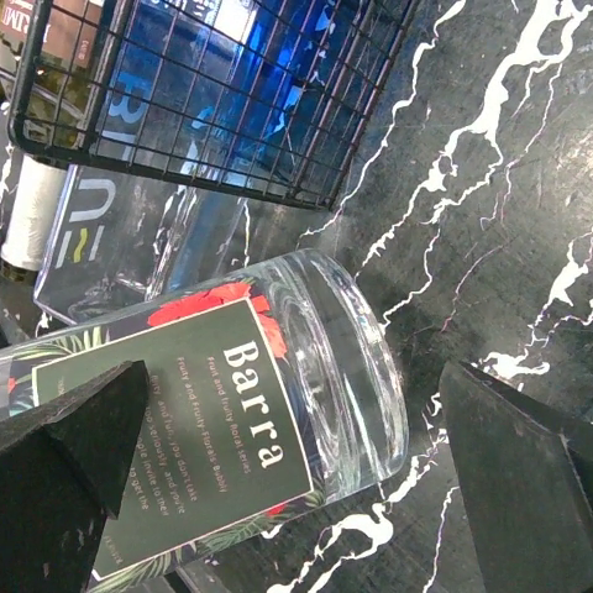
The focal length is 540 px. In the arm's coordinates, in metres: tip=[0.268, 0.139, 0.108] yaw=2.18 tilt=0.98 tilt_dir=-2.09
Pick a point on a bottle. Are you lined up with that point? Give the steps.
Bottle: pixel (274, 426)
Spot straight below the gripper: (327, 362)
Offset right in the image ~ -0.009 m
Offset up in the image ~ -0.018 m
Image right, in the arm's axes = (cos(yaw), sin(yaw)) = (cos(2.18), sin(2.18)) = (-0.572, 0.820)
Image up, in the arm's axes = (-sin(yaw), cos(yaw)) = (-0.820, -0.572)
Move = offset right * image right + offset up * image up = -0.009 * (-0.572, 0.820) + (-0.018) * (-0.820, -0.572) = (0.020, 0.003) m
Target = tip + move = (0.268, 0.139) + (0.020, 0.003) = (0.288, 0.142) m
Distance to move = sqrt(0.020**2 + 0.003**2) = 0.02022 m
Lined up (within 0.02 m)? 0.02022 >= 0.02, so no
